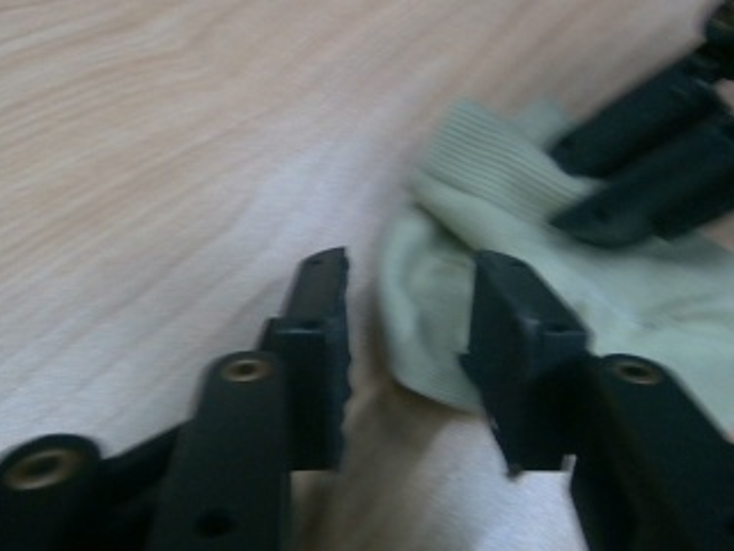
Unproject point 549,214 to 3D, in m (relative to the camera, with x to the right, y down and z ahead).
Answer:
(0.038, -0.013, 0.104)

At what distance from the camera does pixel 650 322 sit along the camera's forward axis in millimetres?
102

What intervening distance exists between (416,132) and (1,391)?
114 millimetres

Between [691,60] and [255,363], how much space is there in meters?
0.109

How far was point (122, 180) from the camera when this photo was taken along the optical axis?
0.388ft

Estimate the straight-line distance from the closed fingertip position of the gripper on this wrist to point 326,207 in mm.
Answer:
33

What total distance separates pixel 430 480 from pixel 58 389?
0.248 ft

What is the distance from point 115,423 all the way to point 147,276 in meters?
0.031

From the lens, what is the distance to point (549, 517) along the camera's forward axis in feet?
0.332

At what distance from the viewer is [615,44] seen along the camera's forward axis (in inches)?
6.69

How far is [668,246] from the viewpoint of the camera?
0.352 feet

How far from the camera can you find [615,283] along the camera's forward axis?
0.340ft

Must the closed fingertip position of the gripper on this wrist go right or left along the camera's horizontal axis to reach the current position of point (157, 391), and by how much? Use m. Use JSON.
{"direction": "left", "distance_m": 0.051}

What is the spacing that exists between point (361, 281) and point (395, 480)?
4.2 centimetres

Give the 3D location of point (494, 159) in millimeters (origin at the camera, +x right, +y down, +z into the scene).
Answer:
(27, -24, 104)

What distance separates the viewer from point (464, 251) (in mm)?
109

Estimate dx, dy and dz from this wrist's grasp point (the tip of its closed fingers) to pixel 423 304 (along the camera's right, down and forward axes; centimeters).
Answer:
(0.2, -0.2, -1.3)

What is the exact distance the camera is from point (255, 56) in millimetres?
142

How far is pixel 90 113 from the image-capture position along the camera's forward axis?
0.125 meters

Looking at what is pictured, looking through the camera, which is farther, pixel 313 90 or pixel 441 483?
pixel 313 90

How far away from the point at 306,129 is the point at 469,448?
8.9cm

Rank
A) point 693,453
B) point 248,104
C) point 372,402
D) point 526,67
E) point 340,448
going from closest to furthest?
1. point 693,453
2. point 340,448
3. point 372,402
4. point 248,104
5. point 526,67

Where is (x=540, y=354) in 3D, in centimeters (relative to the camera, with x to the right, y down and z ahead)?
(2.4, 1.1, 6.9)

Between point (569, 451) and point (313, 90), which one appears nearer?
point (569, 451)

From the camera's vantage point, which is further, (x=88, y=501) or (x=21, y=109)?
(x=21, y=109)

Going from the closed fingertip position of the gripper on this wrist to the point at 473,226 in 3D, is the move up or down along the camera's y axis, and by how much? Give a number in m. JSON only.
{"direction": "up", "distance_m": 0.018}

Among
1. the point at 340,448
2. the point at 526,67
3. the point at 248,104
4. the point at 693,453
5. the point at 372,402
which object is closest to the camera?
the point at 693,453
